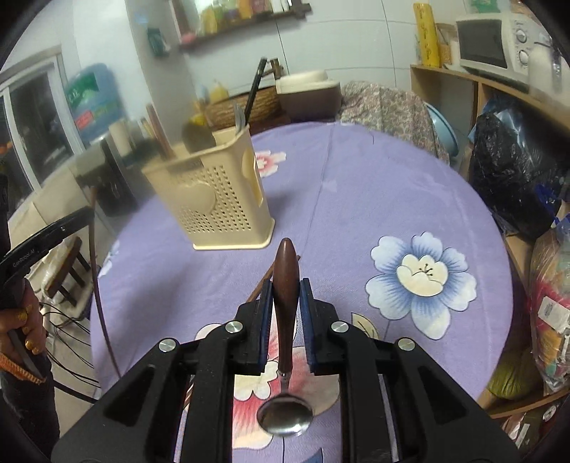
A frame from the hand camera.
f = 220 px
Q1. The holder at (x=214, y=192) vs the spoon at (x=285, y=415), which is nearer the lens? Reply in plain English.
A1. Checking the holder at (x=214, y=192) against the spoon at (x=285, y=415), the one with less depth is the spoon.

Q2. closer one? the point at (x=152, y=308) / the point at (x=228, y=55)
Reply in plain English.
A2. When the point at (x=152, y=308) and the point at (x=228, y=55) are compared by distance to the camera, the closer is the point at (x=152, y=308).

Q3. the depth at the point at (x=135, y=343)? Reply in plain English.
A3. In this image, the depth of the point at (x=135, y=343) is roughly 22.0 centimetres.

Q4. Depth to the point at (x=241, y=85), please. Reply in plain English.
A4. The distance from the camera to the point at (x=241, y=85) comes out to 105.7 centimetres.

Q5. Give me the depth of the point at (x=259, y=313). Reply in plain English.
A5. Seen from the camera, the point at (x=259, y=313) lies at a depth of 8.5 centimetres.

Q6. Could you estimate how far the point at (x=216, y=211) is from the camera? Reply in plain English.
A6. The range from the camera to the point at (x=216, y=211) is 26.9 centimetres.

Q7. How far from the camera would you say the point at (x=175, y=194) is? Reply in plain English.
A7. The point at (x=175, y=194) appears at a camera distance of 25.5 centimetres.

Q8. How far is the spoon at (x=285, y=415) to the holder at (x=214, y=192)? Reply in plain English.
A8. From the spoon at (x=285, y=415) to the holder at (x=214, y=192) it is 23.0 centimetres.

